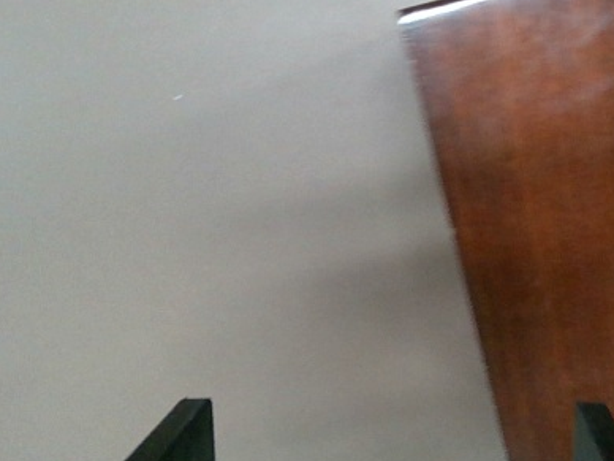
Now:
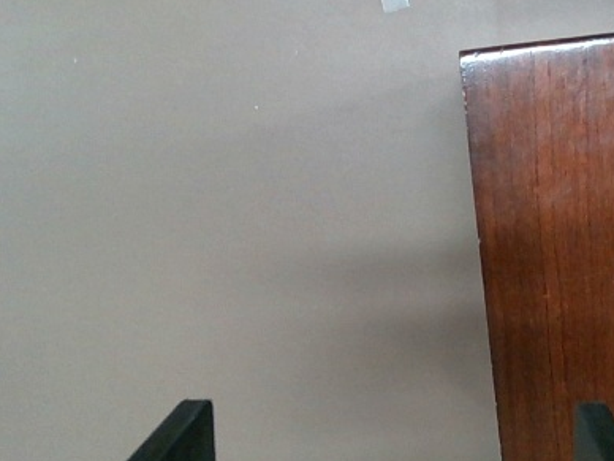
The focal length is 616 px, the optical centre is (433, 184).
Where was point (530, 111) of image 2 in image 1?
[493, 73]
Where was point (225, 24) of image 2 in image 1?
[125, 6]
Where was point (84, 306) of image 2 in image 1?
[23, 343]
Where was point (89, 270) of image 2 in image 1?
[20, 303]
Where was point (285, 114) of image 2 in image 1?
[213, 101]
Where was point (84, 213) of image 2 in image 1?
[2, 242]
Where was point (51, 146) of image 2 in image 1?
out of view
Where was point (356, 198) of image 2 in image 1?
[308, 184]
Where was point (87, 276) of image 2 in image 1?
[20, 310]
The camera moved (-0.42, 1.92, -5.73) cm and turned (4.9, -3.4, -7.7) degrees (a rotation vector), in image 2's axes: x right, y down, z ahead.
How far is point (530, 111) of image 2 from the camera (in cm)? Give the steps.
Same point in image 1: (493, 73)
Lens distortion: small
With the camera's turn undone = (493, 73) rotated by (-4.9, 3.4, 7.7) degrees = (540, 137)
Disparity in y = 137 - 111 = 26 px
Pixels from centre = 137 - 184 = -47 px
Depth = (focal length × move down - pixels from centre × move ahead) / disparity = (616 × 1.92 - (-47) × (-5.73)) / 26 = (1182.72 - 269.31) / 26 = 913.41 / 26 = 35.1 cm
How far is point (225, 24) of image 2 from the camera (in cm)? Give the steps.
Same point in image 1: (125, 6)
Lens distortion: small
With the camera's turn undone = (125, 6) rotated by (-4.9, 3.4, 7.7) degrees = (197, 30)
Disparity in x = 197 - 225 = -28 px
Pixels from centre = 197 - 433 = -236 px
Depth = (focal length × move right - pixels from centre × move ahead) / disparity = (616 × (-0.42) - (-236) × (-5.73)) / (-28) = (-258.72 - 1352.28) / (-28) = -1611 / (-28) = 57.5 cm
